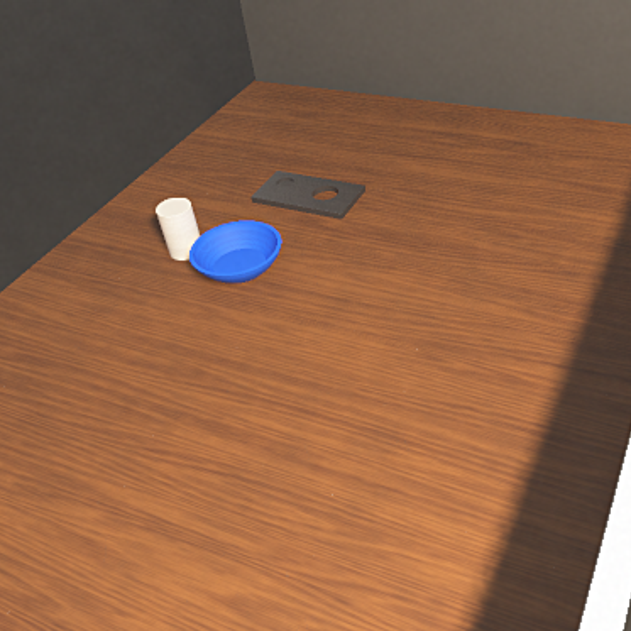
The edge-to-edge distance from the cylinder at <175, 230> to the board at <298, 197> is 10.7 centimetres.
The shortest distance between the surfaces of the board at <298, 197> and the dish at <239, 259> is 7.8 centimetres.
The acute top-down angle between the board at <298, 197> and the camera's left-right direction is 28°.
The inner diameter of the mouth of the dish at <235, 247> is 10.5 centimetres.
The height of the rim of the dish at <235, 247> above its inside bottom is 2.7 centimetres.
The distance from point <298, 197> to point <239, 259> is 14.5 centimetres.
